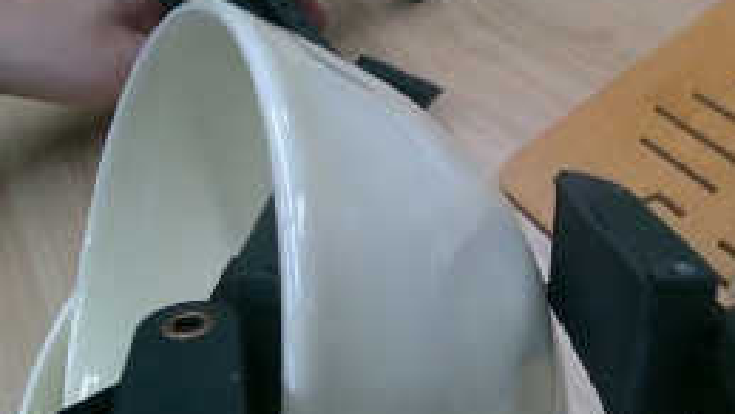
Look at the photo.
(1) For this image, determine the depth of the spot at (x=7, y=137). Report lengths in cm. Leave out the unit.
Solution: 36.7
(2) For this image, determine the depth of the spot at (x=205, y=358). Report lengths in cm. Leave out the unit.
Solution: 6.4
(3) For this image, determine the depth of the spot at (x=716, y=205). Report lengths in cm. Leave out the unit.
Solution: 20.8
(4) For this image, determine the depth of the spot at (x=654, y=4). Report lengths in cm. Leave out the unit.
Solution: 27.1
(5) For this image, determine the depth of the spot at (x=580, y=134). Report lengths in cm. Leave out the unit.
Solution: 24.4
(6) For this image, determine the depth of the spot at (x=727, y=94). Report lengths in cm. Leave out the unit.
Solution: 23.0
